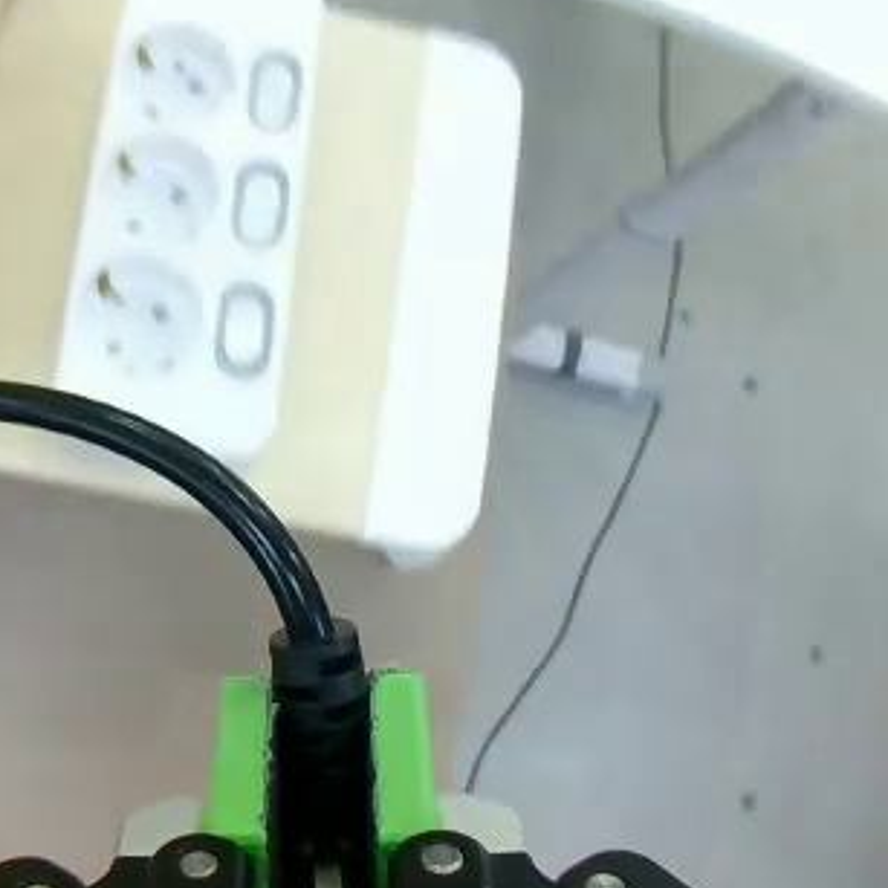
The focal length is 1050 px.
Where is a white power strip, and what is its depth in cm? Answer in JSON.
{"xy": [209, 235], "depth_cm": 32.1}
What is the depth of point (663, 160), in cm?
150.7
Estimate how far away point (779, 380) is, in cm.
146.1
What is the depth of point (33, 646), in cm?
38.0
